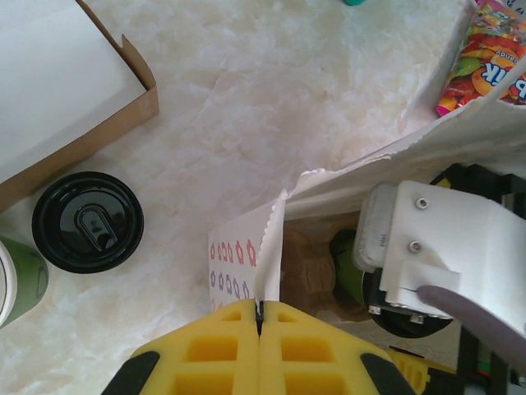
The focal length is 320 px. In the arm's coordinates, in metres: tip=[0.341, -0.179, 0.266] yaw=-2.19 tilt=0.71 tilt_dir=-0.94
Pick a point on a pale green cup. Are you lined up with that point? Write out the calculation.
Pale green cup: at (16, 280)
Going straight down, the gripper lands at: (194, 284)
Error right in the picture ≈ -0.124 m
Error up in the picture ≈ 0.006 m
Picture right, in the arm's axes = (cos(yaw), sin(yaw)) = (cos(-2.19), sin(-2.19)) = (-0.580, -0.814)
Picture up, in the arm's axes = (-sin(yaw), cos(yaw)) = (0.814, -0.580)
Move = error right × picture right + error up × picture up = -0.124 × (-0.580, -0.814) + 0.006 × (0.814, -0.580) = (0.077, 0.097) m
Target = tip + move = (0.341, -0.179) + (0.077, 0.097) = (0.418, -0.082) m
Distance to move = √(0.077² + 0.097²) = 0.124 m
Lined up (within 0.02 m)? 0.124 ≥ 0.02, so no
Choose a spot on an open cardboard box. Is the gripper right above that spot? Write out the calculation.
Open cardboard box: at (58, 90)
Going straight down, the gripper lands at: (194, 284)
Error right in the picture ≈ -0.139 m
Error up in the picture ≈ 0.181 m
Picture right, in the arm's axes = (cos(yaw), sin(yaw)) = (cos(-2.19), sin(-2.19)) = (-0.580, -0.814)
Picture up, in the arm's axes = (-sin(yaw), cos(yaw)) = (0.814, -0.580)
Move = error right × picture right + error up × picture up = -0.139 × (-0.580, -0.814) + 0.181 × (0.814, -0.580) = (0.228, 0.008) m
Target = tip + move = (0.341, -0.179) + (0.228, 0.008) = (0.569, -0.171) m
Distance to move = √(0.228² + 0.008²) = 0.228 m
Lined up (within 0.02 m)? 0.228 ≥ 0.02, so no
